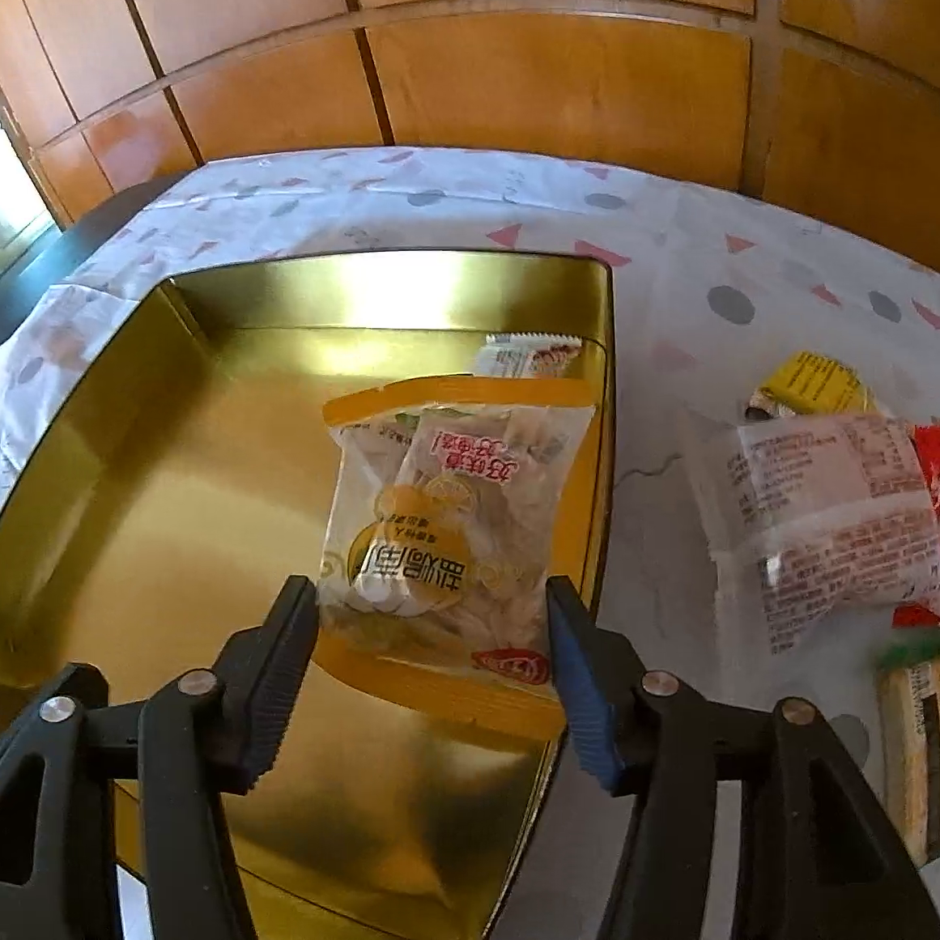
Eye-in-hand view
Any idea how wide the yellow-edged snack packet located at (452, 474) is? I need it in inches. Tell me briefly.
For the yellow-edged snack packet located at (452, 474), the width is 2.1 in.

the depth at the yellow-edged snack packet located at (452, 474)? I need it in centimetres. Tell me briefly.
The yellow-edged snack packet located at (452, 474) is at a depth of 11.8 cm.

